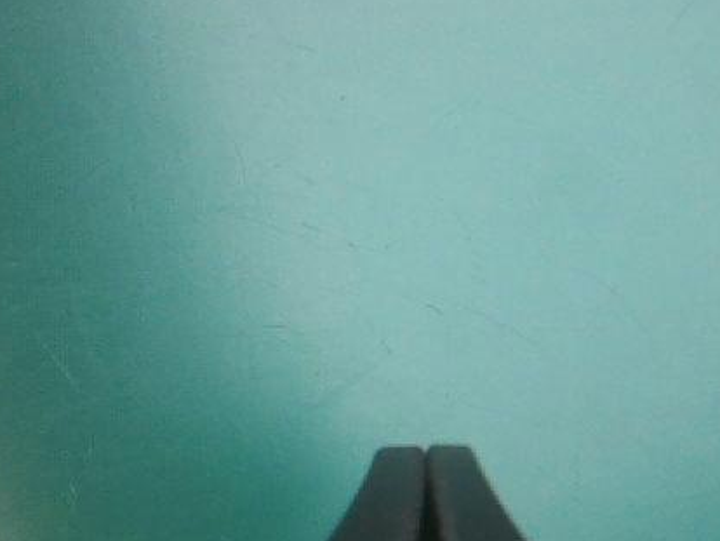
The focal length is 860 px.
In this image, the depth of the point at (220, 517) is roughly 0.327 m.
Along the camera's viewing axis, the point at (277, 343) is 0.337 m out.
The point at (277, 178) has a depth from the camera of 0.345 m.
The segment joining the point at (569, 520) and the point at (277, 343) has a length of 0.135 m.
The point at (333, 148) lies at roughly 0.350 m from the camera.
